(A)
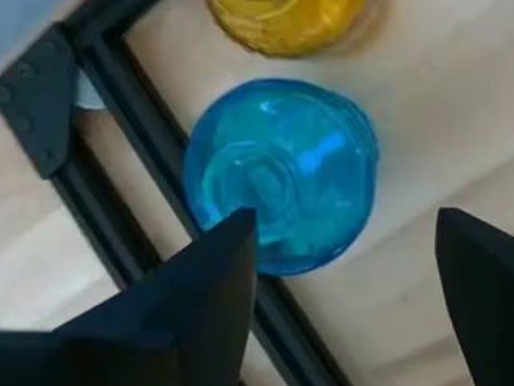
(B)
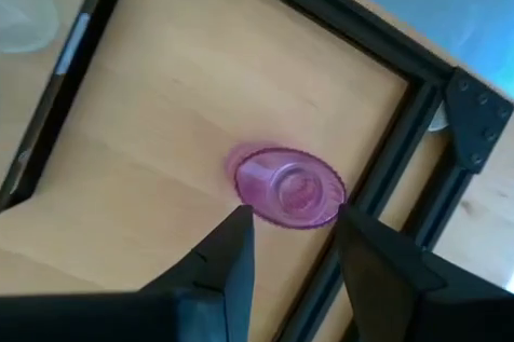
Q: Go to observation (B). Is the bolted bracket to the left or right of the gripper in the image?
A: Right.
